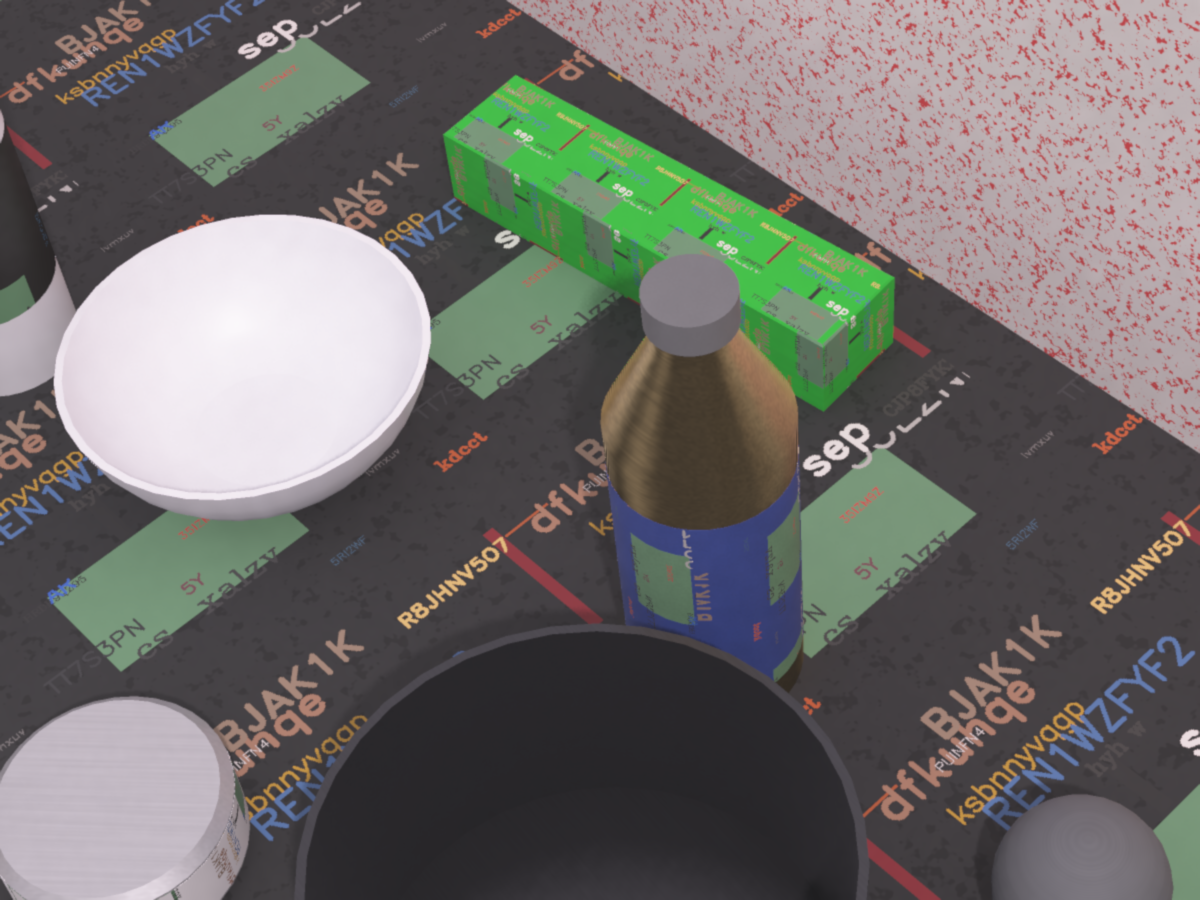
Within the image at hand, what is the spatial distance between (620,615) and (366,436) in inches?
5.13

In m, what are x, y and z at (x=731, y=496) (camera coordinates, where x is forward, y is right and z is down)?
(0.729, 0.041, 0.014)

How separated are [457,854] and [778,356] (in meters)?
0.238

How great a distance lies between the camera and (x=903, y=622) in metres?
0.850

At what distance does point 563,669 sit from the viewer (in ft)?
2.486

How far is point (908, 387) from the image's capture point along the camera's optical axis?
0.920 m

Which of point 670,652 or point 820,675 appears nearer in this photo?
point 670,652

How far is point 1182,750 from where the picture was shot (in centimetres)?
80.7

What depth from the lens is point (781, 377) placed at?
743 mm

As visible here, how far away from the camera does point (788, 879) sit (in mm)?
783

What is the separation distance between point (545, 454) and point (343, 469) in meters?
0.092

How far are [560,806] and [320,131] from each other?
0.369m

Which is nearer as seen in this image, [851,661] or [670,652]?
[670,652]

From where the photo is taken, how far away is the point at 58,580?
893 millimetres

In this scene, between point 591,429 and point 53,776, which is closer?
point 53,776

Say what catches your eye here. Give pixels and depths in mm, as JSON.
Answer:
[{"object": "bottle", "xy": [706, 475], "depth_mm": 722}, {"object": "box", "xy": [660, 215], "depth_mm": 936}]

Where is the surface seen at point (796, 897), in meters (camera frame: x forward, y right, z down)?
(0.779, 0.065, 0.149)

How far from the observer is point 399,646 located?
2.825ft
